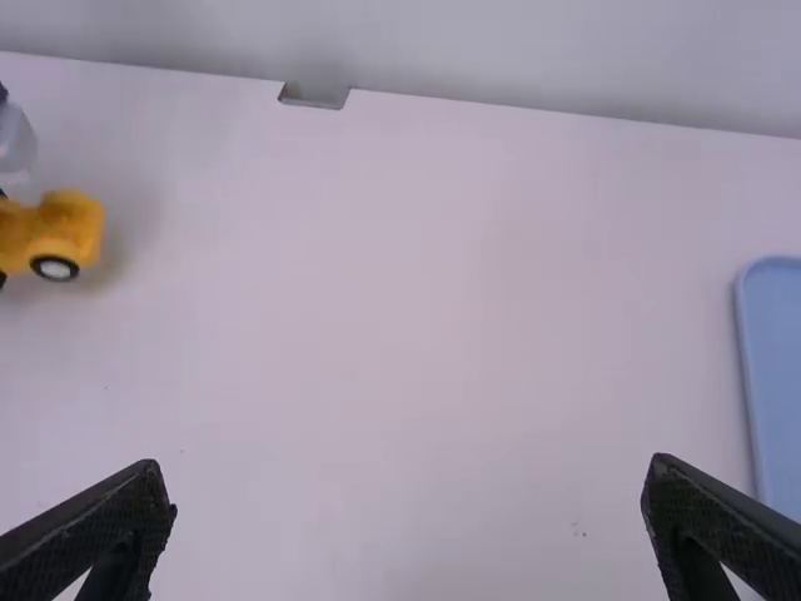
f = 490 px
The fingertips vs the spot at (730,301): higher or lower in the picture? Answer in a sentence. In the picture, the fingertips appear lower than the spot at (730,301).
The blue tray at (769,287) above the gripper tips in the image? Yes.
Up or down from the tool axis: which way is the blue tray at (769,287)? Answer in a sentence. In the gripper's own frame, pointing straight at the blue tray at (769,287) requires the gripper to move down.
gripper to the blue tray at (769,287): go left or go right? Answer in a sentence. Relative to the end effector, the blue tray falls on the right.
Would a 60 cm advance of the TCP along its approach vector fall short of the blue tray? No
